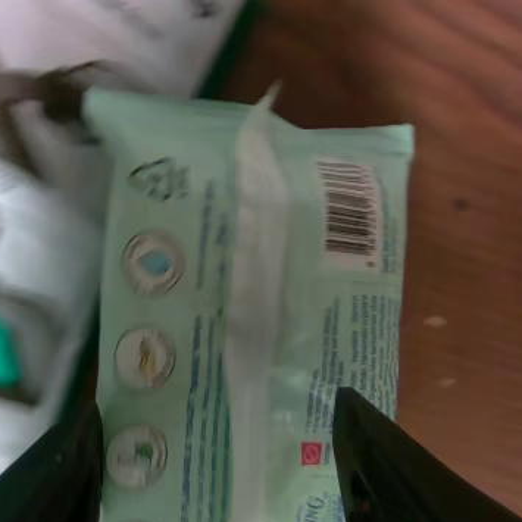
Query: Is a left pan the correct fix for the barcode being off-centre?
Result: no
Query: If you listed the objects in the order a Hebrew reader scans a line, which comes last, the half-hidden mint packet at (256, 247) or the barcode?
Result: the half-hidden mint packet
